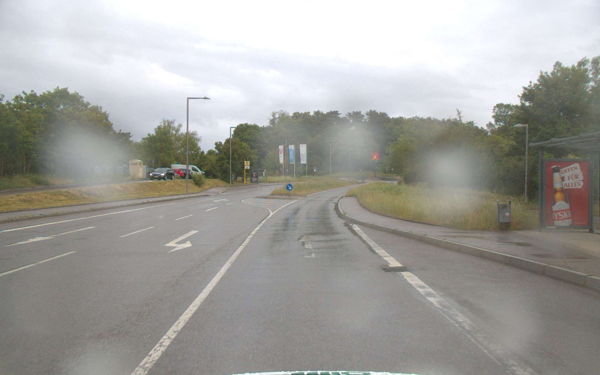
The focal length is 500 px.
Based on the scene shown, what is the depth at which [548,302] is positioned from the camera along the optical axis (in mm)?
6628

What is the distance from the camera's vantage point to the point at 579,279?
787cm

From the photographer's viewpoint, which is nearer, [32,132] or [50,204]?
[50,204]

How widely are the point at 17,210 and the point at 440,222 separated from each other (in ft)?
53.0

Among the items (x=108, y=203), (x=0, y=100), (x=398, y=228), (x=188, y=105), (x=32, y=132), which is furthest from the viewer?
(x=188, y=105)

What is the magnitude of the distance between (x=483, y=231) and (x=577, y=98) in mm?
20282

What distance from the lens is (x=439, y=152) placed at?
167 ft

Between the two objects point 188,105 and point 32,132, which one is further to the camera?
point 188,105

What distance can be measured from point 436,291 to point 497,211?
29.8ft

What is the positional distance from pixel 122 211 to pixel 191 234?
31.9ft

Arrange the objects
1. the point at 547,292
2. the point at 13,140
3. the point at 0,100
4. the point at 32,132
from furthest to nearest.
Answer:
the point at 32,132
the point at 13,140
the point at 0,100
the point at 547,292

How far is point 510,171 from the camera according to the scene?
32.6 meters

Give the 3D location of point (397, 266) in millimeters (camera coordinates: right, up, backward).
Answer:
(1823, -1532, -9903)

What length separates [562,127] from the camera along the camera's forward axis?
2968 cm

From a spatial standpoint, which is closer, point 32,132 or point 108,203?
point 108,203

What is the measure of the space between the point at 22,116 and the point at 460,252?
3530cm

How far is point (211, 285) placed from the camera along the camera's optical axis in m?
7.57

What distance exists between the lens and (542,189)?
1423 cm

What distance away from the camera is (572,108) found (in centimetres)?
3054

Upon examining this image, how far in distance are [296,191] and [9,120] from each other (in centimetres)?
2575

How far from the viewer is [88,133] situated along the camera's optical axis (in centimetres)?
4685

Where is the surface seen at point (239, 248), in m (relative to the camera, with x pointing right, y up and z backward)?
(-1.56, -1.45, -12.03)

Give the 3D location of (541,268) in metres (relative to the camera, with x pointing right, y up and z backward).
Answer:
(4.18, -1.43, -8.93)
